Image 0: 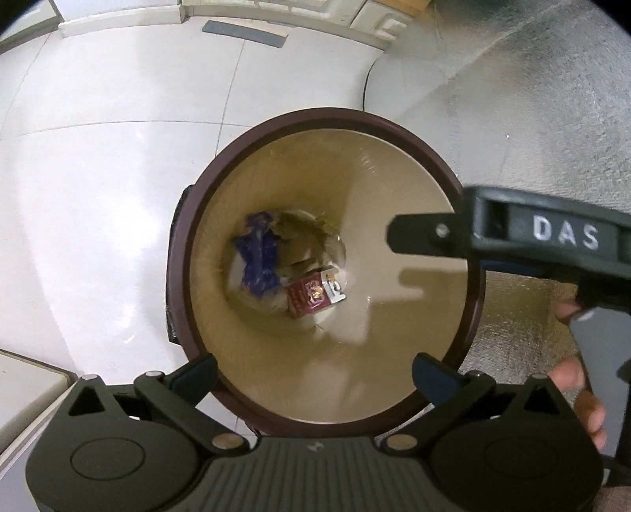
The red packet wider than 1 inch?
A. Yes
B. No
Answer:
A. Yes
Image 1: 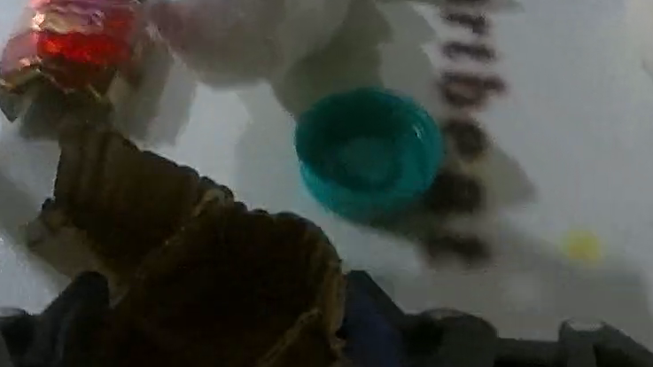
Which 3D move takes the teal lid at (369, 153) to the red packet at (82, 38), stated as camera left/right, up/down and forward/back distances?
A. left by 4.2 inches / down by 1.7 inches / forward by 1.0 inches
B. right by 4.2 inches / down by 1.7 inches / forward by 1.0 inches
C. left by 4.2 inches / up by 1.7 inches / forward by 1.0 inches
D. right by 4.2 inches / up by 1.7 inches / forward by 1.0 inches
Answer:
C. left by 4.2 inches / up by 1.7 inches / forward by 1.0 inches
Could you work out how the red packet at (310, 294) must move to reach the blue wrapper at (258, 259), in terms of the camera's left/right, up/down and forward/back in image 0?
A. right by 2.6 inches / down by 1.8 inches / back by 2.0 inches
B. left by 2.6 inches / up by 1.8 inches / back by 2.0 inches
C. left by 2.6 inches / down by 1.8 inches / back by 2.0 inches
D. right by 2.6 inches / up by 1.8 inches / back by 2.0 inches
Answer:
B. left by 2.6 inches / up by 1.8 inches / back by 2.0 inches
